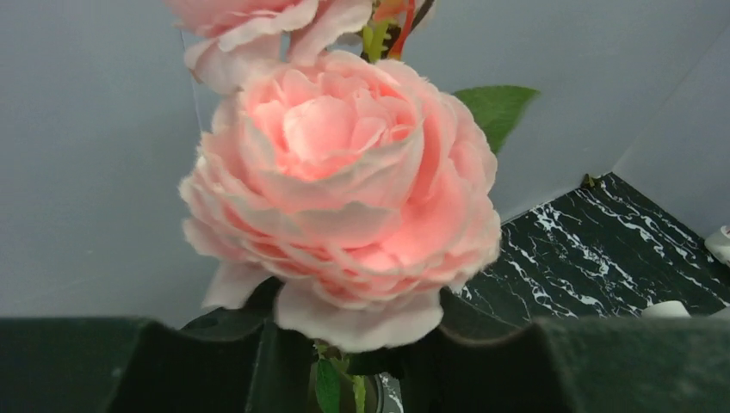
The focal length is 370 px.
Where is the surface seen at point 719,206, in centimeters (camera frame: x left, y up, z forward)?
(-64.7, 0.6, 65.9)

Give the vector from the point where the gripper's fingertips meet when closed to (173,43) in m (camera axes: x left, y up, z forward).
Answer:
(0.100, 0.110, 0.054)

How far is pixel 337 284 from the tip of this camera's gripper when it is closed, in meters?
0.068

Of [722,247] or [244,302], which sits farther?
[722,247]

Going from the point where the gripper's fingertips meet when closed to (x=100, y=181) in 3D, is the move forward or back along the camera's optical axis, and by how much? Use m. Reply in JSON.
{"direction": "forward", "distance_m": 0.087}

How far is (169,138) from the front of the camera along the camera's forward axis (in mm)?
241

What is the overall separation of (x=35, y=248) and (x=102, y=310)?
0.090m

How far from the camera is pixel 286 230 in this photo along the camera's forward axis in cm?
7.8

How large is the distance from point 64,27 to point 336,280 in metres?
0.196

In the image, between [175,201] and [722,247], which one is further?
[722,247]

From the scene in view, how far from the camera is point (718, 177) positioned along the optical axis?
2.121ft

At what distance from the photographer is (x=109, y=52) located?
0.631 ft

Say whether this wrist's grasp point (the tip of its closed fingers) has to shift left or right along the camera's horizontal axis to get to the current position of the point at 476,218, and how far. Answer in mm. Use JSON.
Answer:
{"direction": "right", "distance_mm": 31}

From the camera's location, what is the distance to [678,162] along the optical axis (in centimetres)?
68.9

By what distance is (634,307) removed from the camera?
0.577 metres

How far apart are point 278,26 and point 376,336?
0.075 metres

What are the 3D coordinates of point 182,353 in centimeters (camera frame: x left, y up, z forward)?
(1.9, -1.5, 3.9)

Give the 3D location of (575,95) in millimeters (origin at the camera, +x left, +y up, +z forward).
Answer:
(-294, 156, 498)

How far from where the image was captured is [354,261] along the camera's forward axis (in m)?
0.078

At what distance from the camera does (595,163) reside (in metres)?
0.723

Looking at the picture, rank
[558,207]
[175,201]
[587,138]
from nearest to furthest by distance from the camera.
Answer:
1. [175,201]
2. [587,138]
3. [558,207]

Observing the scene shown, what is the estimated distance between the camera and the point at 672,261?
0.647 metres

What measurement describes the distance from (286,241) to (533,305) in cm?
57.8

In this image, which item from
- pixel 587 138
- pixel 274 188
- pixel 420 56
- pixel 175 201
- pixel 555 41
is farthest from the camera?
pixel 587 138

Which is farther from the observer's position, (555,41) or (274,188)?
(555,41)

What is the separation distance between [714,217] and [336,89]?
34.45 inches

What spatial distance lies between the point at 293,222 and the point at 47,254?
0.875 feet
